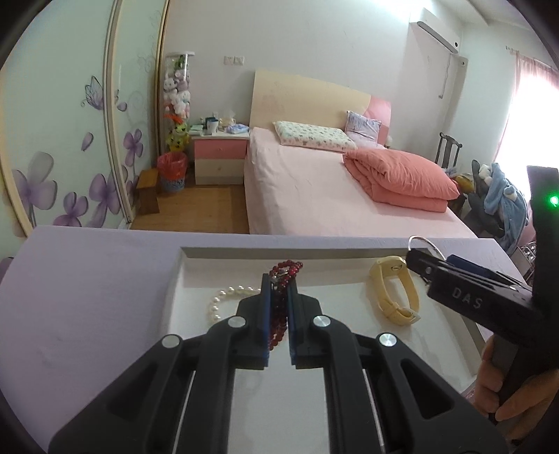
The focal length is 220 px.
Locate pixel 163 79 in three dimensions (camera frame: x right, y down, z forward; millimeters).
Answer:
(-983, -1271, 1304)

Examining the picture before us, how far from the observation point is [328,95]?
1727 millimetres

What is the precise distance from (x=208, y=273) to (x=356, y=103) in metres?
2.228

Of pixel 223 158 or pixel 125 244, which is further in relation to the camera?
pixel 223 158

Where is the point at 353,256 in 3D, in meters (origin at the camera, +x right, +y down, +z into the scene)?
(0.089, 0.034, 0.243)

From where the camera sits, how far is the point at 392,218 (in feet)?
3.265

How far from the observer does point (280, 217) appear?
0.860 metres

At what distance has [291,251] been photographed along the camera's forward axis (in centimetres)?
22.6

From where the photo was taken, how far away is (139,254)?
0.716 feet

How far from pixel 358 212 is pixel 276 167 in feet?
1.757

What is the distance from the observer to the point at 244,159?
1.716 meters

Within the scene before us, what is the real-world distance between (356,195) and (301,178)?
1.036 ft

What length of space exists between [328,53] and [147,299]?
2.255m

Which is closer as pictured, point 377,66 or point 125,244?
point 125,244

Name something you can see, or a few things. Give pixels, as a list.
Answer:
- red bead bracelet (284, 271)

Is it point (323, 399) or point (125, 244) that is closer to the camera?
point (323, 399)

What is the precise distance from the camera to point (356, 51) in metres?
1.485

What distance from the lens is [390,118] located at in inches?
76.05
